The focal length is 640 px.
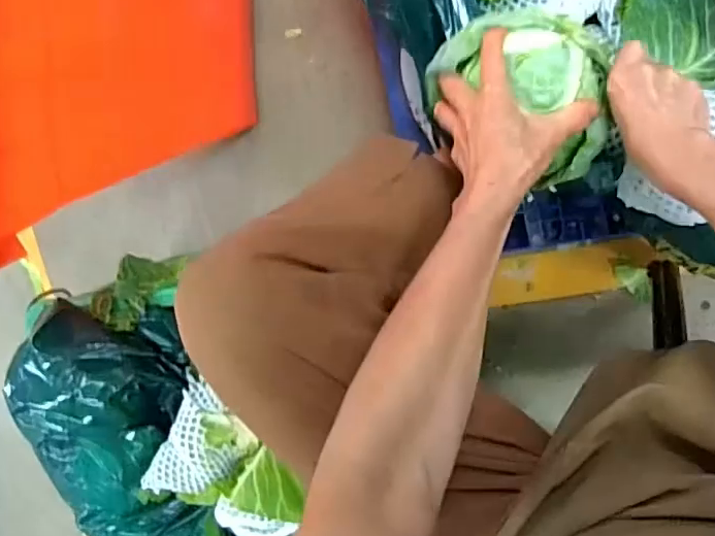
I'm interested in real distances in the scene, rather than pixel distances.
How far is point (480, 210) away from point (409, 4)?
0.302 metres

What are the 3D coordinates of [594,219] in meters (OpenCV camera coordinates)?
(0.290, -0.058, 0.740)

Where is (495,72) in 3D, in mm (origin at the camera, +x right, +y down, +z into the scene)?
(104, -151, 466)

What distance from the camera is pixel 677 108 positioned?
1.359 ft

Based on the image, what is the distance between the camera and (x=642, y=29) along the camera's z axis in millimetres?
530

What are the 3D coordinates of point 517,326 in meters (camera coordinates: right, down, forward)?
(0.253, 0.095, 0.987)

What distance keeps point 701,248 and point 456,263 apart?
302mm

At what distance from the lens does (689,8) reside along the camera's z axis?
1.691 ft

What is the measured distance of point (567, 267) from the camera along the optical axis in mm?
926

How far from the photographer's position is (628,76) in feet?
1.457

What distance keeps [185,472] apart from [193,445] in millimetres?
37

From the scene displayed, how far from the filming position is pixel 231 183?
3.664 feet

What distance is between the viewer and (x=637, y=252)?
86.7 cm

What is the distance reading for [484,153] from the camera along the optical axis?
1.466 ft

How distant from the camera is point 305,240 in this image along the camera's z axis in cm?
45.1

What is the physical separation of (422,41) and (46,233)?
1089mm
